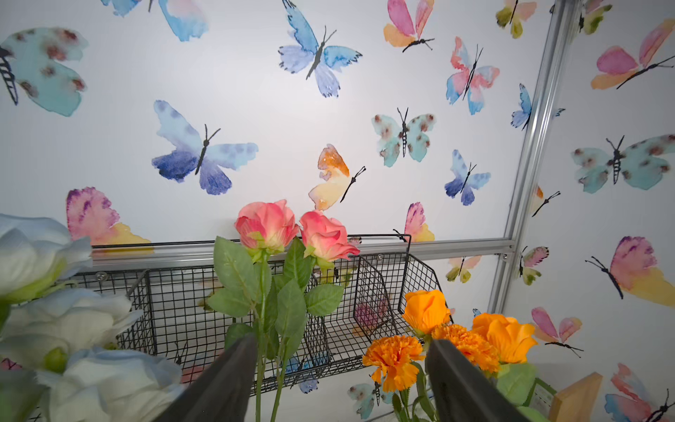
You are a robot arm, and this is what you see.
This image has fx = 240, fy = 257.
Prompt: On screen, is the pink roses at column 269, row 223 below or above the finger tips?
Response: Above.

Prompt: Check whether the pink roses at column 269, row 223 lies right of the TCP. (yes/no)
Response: No

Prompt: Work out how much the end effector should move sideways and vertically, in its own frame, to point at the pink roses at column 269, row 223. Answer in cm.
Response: Left 8.3 cm; down 4.4 cm.

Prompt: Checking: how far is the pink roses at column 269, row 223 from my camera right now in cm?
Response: Approximately 27.5 cm.

